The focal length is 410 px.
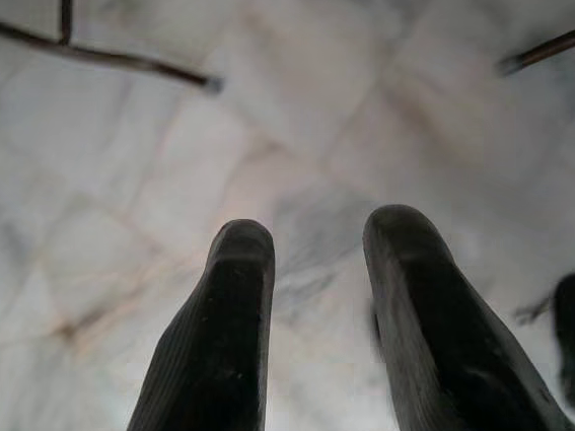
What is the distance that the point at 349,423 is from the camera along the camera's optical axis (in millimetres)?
610

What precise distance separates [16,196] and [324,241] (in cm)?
61.4

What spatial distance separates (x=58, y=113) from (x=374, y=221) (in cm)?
87.3

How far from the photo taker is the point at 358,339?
0.615 meters

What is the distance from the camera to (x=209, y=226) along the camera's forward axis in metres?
0.674

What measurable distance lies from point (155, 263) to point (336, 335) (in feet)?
1.045

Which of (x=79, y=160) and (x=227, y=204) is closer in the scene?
(x=227, y=204)

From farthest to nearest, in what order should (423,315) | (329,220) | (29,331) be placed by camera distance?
1. (29,331)
2. (329,220)
3. (423,315)

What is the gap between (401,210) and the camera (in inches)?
3.90

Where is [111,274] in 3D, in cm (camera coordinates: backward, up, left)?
(-71.6, -10.2, 30.5)

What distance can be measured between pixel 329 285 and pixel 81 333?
44.2cm

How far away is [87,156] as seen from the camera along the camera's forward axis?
2.555 feet

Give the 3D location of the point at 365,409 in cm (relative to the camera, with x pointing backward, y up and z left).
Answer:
(-60.6, -28.7, -11.5)

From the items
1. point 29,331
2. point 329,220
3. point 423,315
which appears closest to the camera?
point 423,315

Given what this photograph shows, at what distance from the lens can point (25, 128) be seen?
817 millimetres

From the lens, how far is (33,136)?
813 mm

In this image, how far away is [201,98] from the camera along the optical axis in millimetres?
717

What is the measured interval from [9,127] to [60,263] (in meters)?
0.304

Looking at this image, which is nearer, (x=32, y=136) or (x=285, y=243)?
(x=285, y=243)

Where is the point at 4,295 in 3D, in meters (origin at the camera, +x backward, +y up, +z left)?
(-0.779, -0.151, 0.533)

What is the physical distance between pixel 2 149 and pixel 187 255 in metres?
0.469

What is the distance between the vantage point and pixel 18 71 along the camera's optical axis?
2.709ft

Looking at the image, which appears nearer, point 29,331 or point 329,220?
point 329,220
